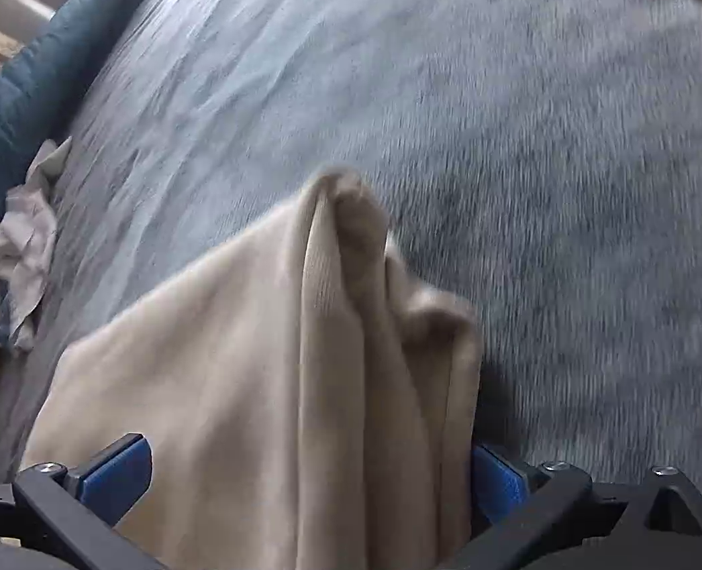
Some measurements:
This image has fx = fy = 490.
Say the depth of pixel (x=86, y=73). 101.9 cm.
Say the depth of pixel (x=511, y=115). 18.3 cm.
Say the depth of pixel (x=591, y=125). 15.7 cm.
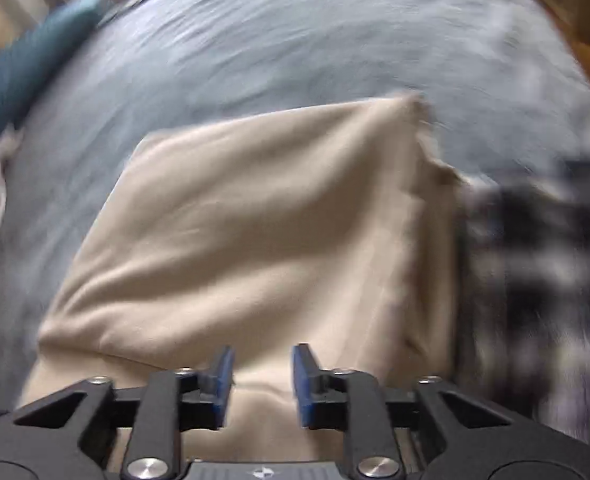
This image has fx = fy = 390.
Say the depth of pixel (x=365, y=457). 6.1 cm.
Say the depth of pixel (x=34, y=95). 115.8 cm.
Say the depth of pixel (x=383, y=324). 17.9 cm.
